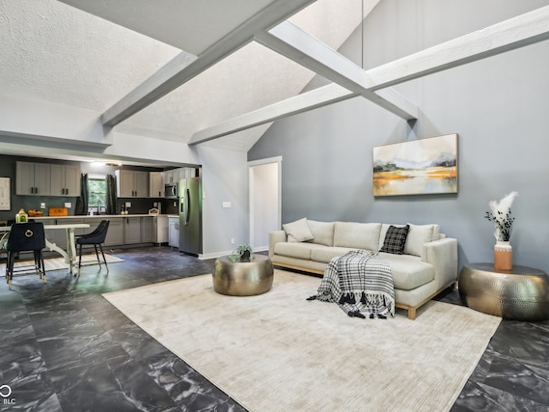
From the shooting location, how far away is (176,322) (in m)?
2.87

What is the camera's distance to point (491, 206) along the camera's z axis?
139 inches

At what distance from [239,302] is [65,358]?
1658mm

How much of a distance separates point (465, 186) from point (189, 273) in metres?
4.34

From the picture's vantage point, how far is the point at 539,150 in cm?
337

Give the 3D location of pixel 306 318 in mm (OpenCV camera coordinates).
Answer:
(317, 1120, 2926)

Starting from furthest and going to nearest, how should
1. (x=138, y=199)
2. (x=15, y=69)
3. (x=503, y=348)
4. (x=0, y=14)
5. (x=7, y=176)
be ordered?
(x=138, y=199) → (x=7, y=176) → (x=15, y=69) → (x=0, y=14) → (x=503, y=348)

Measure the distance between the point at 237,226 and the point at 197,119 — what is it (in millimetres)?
2619

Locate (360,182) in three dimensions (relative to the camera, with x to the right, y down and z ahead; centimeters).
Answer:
(148, -40, 506)

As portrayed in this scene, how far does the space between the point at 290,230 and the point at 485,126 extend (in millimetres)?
3183

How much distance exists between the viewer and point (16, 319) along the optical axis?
9.73ft

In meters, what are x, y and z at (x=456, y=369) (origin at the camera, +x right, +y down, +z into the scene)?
(1.24, 1.11, 1.99)

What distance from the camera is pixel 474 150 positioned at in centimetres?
385

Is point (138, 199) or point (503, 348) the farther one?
point (138, 199)

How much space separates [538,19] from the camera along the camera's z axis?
2.30 m

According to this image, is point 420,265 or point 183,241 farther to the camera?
point 183,241

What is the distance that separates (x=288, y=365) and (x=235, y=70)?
440 centimetres

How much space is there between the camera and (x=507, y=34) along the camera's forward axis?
243 cm

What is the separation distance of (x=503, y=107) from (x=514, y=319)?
2517 mm

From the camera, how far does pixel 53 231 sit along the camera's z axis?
6737 mm

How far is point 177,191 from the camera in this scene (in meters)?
8.23

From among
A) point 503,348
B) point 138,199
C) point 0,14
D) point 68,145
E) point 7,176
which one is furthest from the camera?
point 138,199

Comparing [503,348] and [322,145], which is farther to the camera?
[322,145]
